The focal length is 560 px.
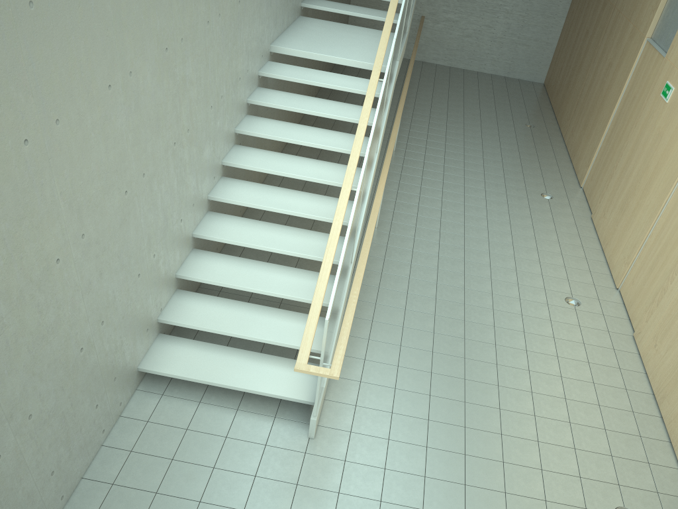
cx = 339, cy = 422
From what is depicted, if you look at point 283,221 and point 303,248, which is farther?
point 283,221

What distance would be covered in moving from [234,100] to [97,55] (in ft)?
9.46

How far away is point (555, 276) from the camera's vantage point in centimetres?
693

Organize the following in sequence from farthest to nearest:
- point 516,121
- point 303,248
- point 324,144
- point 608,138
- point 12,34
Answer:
1. point 516,121
2. point 608,138
3. point 324,144
4. point 303,248
5. point 12,34

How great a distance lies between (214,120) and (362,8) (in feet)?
14.5

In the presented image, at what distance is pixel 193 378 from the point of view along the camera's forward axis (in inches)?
184

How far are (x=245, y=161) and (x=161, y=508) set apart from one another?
3.84m

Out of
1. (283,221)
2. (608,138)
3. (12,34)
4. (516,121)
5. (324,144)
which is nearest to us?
(12,34)

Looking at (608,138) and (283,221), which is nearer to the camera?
(283,221)

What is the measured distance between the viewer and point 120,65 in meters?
3.49

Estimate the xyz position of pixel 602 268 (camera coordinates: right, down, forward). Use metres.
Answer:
(3.38, -1.99, 7.22)

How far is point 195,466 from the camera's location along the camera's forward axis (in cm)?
426

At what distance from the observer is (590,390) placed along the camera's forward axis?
547cm

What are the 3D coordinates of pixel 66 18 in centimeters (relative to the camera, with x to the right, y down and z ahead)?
(-140, -207, 289)

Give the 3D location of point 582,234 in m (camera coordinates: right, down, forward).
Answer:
(3.40, -2.63, 7.83)

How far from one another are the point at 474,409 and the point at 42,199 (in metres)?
3.65

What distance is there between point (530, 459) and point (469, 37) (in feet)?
39.6

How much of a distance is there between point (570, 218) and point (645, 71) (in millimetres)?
1932

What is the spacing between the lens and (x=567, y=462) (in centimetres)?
476

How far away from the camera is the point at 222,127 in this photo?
5638 millimetres

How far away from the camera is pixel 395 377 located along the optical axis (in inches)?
207

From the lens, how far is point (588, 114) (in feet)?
30.6

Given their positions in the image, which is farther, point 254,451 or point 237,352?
point 237,352
